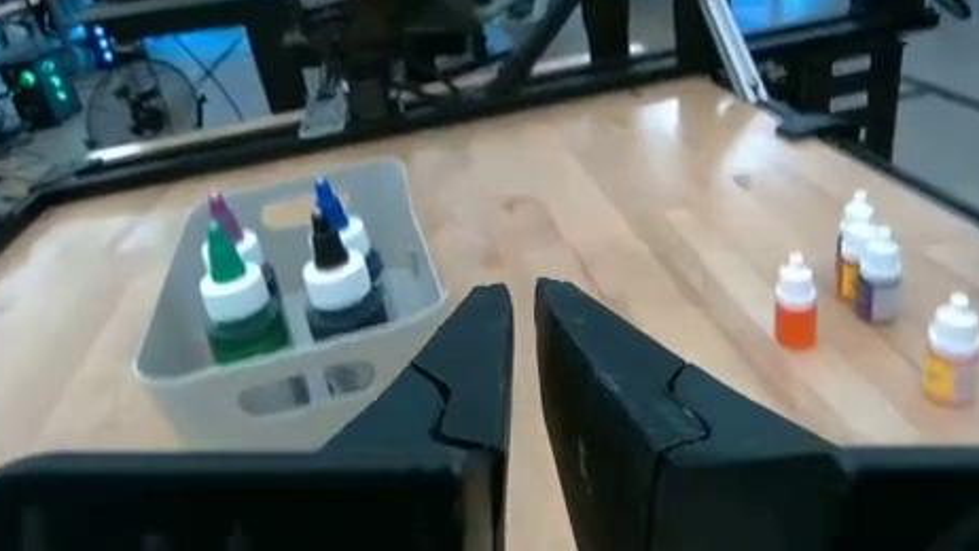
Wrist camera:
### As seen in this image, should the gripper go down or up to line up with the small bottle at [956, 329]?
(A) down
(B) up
A

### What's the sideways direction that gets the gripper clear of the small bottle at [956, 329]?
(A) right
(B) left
B

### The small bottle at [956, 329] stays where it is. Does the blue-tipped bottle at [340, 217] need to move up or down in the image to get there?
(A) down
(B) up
A

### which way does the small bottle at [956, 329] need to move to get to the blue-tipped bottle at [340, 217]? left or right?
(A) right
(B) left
B

